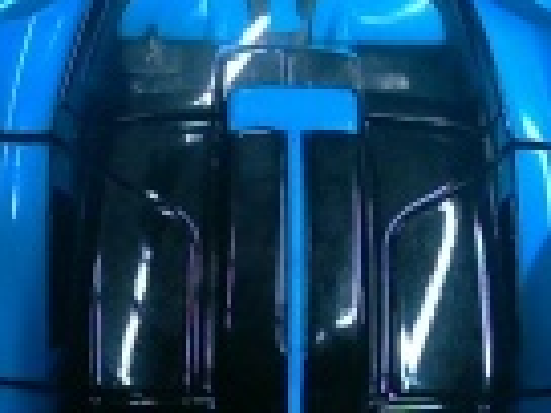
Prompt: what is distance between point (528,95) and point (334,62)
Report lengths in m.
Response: Close to 0.019m.

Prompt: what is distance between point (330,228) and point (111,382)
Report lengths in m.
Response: Close to 0.024m.

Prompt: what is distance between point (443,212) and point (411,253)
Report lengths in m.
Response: Close to 0.005m.

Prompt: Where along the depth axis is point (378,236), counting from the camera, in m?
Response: 0.081m, roughly.

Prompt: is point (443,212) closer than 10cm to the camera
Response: yep

